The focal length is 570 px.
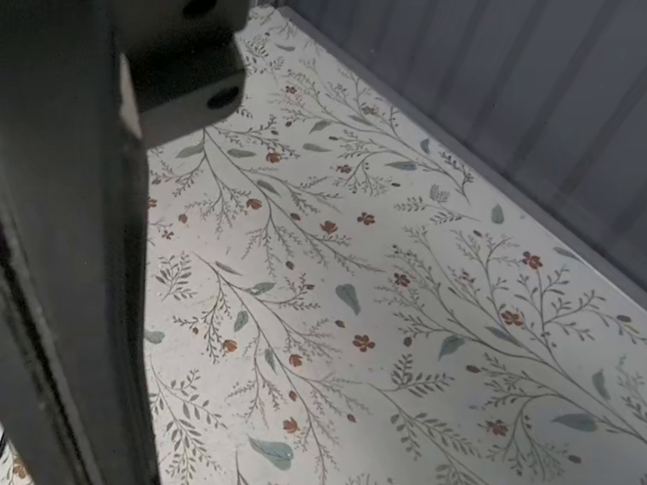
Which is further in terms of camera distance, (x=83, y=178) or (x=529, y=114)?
(x=529, y=114)

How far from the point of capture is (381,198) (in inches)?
24.87

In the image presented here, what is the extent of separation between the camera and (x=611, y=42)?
24.31 inches

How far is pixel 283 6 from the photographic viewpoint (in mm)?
899

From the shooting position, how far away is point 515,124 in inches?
27.72

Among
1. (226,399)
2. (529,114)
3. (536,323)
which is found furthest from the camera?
(529,114)

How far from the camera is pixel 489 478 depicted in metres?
0.451

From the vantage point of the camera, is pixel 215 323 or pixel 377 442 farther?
pixel 215 323

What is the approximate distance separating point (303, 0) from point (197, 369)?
2.042 feet

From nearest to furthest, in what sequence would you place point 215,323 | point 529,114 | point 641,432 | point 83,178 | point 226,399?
point 83,178, point 226,399, point 215,323, point 641,432, point 529,114

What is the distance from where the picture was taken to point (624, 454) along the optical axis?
49.5 centimetres

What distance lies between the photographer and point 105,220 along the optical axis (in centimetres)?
7.0

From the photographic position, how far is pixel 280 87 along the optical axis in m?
0.734

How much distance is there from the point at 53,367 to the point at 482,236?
0.582 meters

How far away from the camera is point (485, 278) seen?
58.8cm

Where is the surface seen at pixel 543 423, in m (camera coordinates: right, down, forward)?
(0.152, 0.129, 0.495)

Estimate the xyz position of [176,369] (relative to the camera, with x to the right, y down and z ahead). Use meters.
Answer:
(-0.115, 0.094, 0.438)

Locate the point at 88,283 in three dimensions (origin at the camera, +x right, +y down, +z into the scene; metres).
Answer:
(-0.030, 0.005, 0.069)

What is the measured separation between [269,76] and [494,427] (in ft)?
1.505

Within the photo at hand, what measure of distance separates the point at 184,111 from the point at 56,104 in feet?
0.180

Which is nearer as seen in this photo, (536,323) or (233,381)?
(233,381)

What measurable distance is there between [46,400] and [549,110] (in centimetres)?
66.4

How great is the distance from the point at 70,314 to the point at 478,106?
704mm
